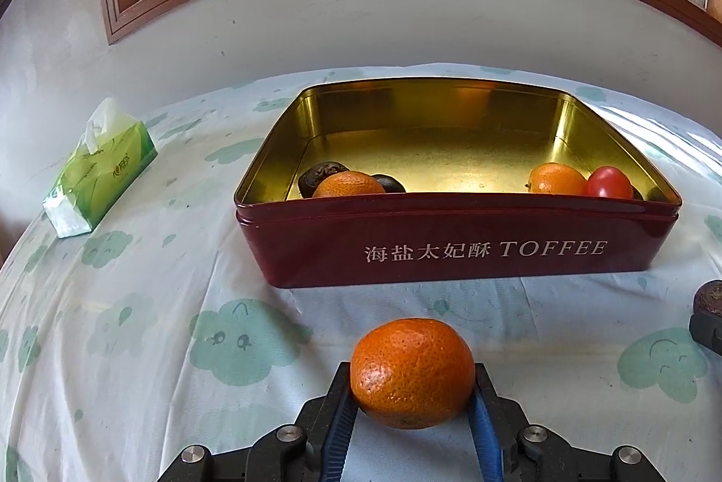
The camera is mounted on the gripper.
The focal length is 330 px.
If someone viewed this photo upside down, would the orange at (409, 368) look higher than the red tomato at (608, 181) to them?
1) yes
2) no
1
If both were identical tools, which would look larger to this wrist camera, the red tomato at (608, 181) or the orange at (409, 368)?
1) the red tomato
2) the orange
2
Which way, rightward or leftward in the camera's view, must the orange at (409, 368) be slid to knock into the red tomato at (608, 181)?
1) rightward
2) leftward
1
